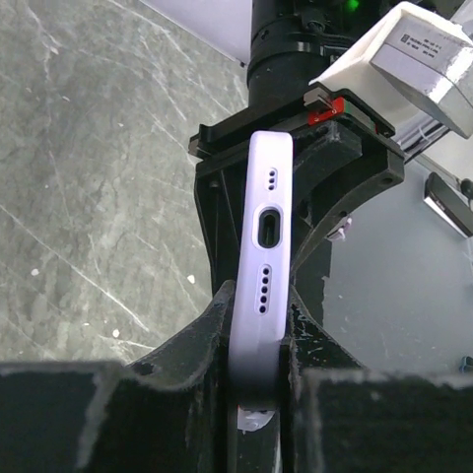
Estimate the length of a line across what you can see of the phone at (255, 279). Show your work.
Real size: about 1.2 cm
Edges: (237, 278), (288, 283)
Size in pixels = sqrt((288 - 237)^2 + (283 - 278)^2) = 51 px
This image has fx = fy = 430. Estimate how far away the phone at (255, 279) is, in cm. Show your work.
Depth = focal length * real size / size in pixels = 430 * 1.2 / 51 = 10.1 cm
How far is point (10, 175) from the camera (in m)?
0.428
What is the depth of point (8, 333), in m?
0.366
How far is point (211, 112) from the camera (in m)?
0.643
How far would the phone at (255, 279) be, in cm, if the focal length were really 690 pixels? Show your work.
Depth = focal length * real size / size in pixels = 690 * 1.2 / 51 = 16.2 cm
